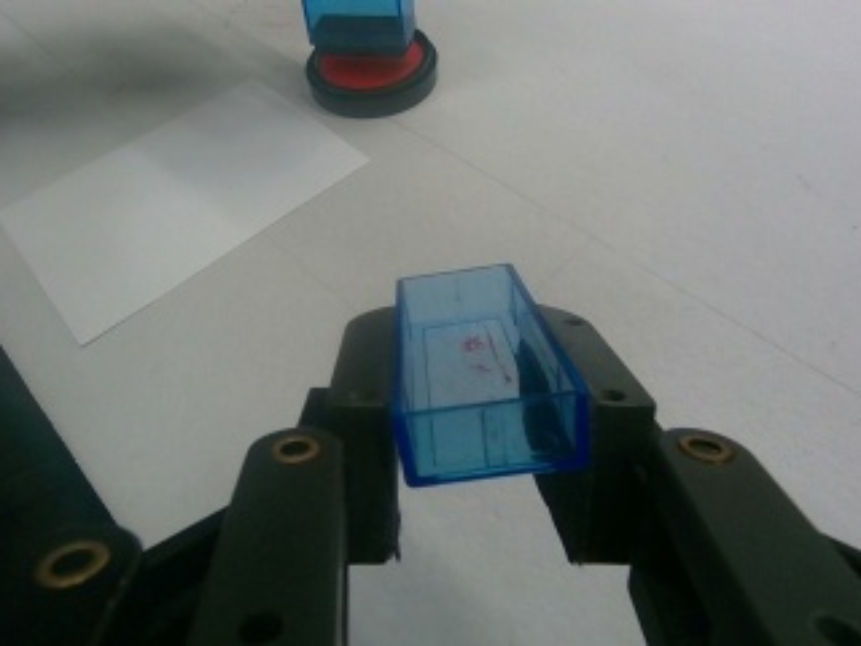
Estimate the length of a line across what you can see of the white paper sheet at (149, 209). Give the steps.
Real span ≈ 14.7 cm
Endpoints: (38, 281), (301, 113)
Apparent span = √((301 - 38)² + (281 - 113)²) = 312 px
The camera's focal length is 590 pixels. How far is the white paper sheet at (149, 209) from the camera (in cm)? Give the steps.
Distance = focal length · real span / apparent span = 590 · 14.7 / 312 = 27.8 cm
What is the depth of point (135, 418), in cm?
20.8
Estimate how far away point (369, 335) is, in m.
0.102
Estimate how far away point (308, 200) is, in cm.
26.6
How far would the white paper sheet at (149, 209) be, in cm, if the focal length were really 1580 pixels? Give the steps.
Distance = focal length · real span / apparent span = 1580 · 14.7 / 312 = 74.4 cm
